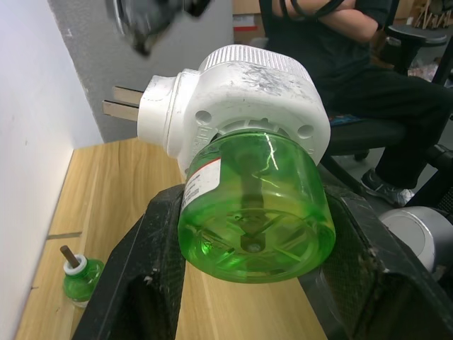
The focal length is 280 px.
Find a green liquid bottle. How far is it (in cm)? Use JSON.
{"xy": [255, 224], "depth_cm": 6.7}
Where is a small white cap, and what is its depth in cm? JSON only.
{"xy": [69, 270], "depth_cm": 27.4}
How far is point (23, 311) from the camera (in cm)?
29.8
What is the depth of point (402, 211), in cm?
34.1
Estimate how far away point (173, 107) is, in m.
0.094
